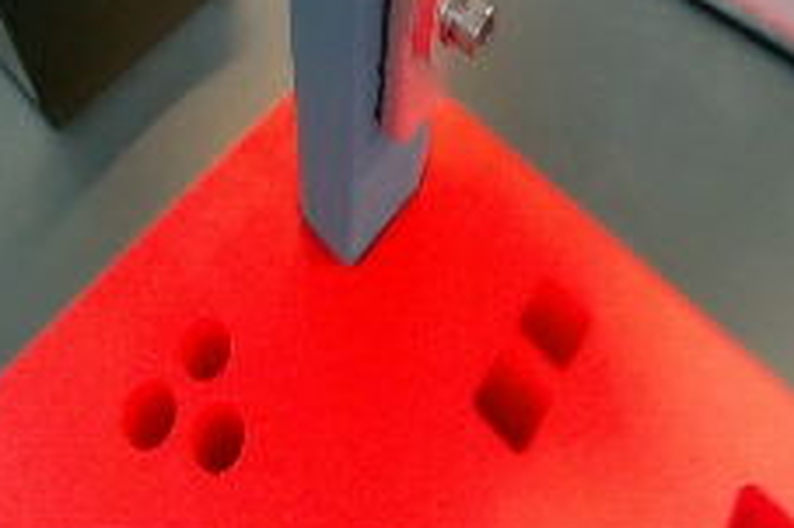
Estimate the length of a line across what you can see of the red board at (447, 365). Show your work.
Actual size ~ 21.9 cm
Endpoints: (15, 365), (757, 365)
Apparent size = 757 - 15 = 742 px
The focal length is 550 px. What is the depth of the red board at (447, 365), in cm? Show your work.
Distance from the camera = focal length * actual size / apparent size = 550 * 21.9 / 742 = 16.2 cm
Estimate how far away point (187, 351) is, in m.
0.163
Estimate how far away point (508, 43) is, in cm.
29.3
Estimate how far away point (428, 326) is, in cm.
16.6
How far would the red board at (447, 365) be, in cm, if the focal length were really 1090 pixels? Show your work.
Distance from the camera = focal length * actual size / apparent size = 1090 * 21.9 / 742 = 32.2 cm
